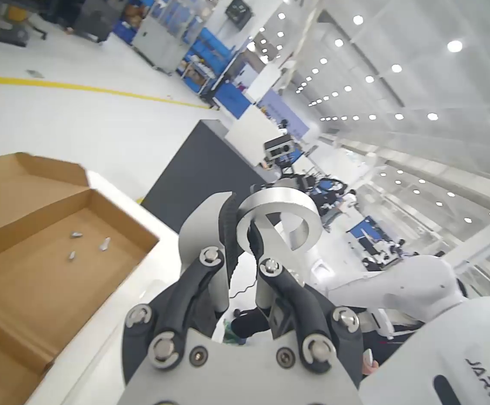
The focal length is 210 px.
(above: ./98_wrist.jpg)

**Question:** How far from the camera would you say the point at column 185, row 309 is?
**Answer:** The point at column 185, row 309 appears at a camera distance of 0.07 metres.

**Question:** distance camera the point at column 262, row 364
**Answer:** The distance from the camera to the point at column 262, row 364 is 0.05 metres.

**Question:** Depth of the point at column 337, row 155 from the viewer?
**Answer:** In camera coordinates, the point at column 337, row 155 has a depth of 6.59 metres.

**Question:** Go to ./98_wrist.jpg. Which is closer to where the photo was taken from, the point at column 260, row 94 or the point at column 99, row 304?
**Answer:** Out of the point at column 260, row 94 and the point at column 99, row 304, closest to the camera is the point at column 99, row 304.

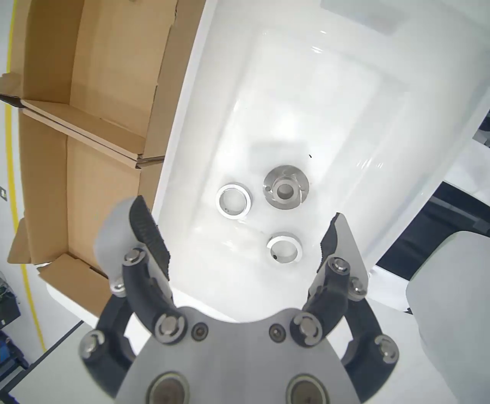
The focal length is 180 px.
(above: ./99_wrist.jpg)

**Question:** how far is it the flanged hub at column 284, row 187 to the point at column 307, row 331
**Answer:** The point at column 307, row 331 lies at a distance from the flanged hub at column 284, row 187 of about 0.17 metres.

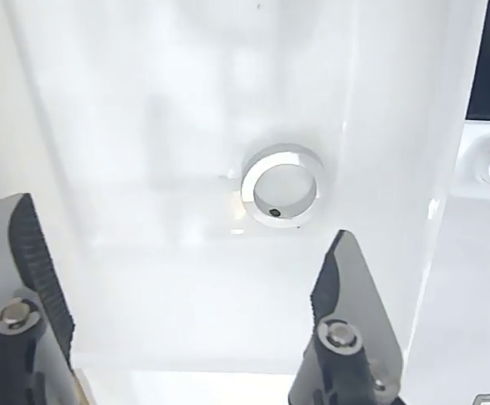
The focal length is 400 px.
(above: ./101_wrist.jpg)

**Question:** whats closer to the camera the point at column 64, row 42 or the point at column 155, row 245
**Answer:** Depth-wise, of the point at column 64, row 42 and the point at column 155, row 245, the nearer is the point at column 64, row 42.

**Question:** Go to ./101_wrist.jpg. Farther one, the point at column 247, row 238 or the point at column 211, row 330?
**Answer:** When the point at column 247, row 238 and the point at column 211, row 330 are compared by camera distance, the farther is the point at column 211, row 330.

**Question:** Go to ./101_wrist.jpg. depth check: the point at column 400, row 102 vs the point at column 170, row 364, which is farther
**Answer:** Given the point at column 400, row 102 and the point at column 170, row 364, the farther one from the lens is the point at column 170, row 364.

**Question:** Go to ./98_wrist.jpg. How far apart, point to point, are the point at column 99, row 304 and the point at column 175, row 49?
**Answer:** A straight line from the point at column 99, row 304 to the point at column 175, row 49 would be 5.80 metres long.

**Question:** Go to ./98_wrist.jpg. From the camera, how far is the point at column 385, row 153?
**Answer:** The point at column 385, row 153 appears at a camera distance of 6.45 metres.

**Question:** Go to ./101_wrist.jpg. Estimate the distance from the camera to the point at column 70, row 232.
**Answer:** As far as I can tell, the point at column 70, row 232 is 0.27 metres from the camera.

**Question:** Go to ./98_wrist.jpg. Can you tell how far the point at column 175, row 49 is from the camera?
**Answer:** Seen from the camera, the point at column 175, row 49 lies at a depth of 4.67 metres.

